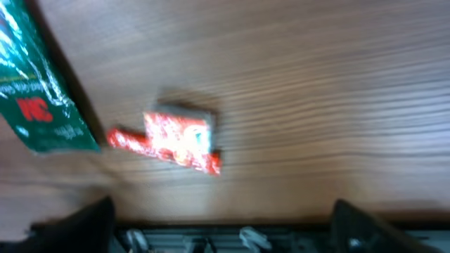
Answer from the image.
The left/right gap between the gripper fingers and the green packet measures 23.6 cm to the left.
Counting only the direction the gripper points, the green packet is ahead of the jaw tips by 19.7 cm.
